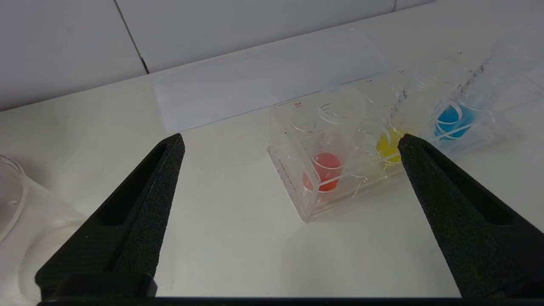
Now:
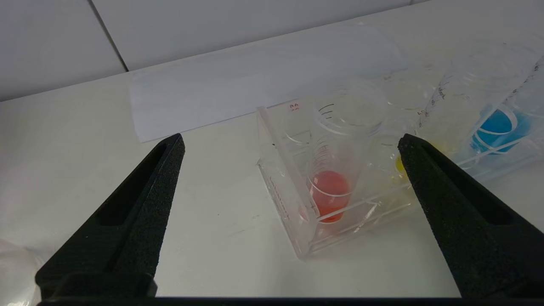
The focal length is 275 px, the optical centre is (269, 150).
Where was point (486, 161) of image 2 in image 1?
[446, 145]
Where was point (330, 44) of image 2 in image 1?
[323, 49]
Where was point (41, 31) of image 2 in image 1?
[82, 41]
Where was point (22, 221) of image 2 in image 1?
[81, 198]
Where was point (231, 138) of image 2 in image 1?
[244, 129]
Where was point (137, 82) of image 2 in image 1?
[161, 83]
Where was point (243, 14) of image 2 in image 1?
[249, 23]
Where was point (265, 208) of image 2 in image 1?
[275, 184]
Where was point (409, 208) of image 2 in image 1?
[386, 182]
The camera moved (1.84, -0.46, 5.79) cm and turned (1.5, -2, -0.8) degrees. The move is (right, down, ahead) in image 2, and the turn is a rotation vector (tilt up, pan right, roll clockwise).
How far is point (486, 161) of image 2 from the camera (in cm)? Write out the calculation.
Match in image 1: (446, 145)
Lens distortion: small
Corrected for the turn = (446, 145) rotated by (-1.5, 2, 0.8) degrees = (460, 155)
Disparity in x = 460 - 486 = -26 px
Pixels from centre = 460 - 269 = 191 px
Depth = (focal length * move right - pixels from centre * move ahead) / disparity = (275 * 1.84 - 191 * 5.79) / (-26) = (506 - 1105.89) / (-26) = -599.89 / (-26) = 23.1 cm
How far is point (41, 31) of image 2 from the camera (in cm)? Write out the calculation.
Match in image 1: (82, 41)
Lens distortion: small
Corrected for the turn = (82, 41) rotated by (-1.5, 2, 0.8) degrees = (99, 49)
Disparity in x = 99 - 41 = 58 px
Pixels from centre = 99 - 269 = -170 px
Depth = (focal length * move right - pixels from centre * move ahead) / disparity = (275 * 1.84 - (-170) * 5.79) / 58 = (506 - (-984.3)) / 58 = 1490.3 / 58 = 25.7 cm
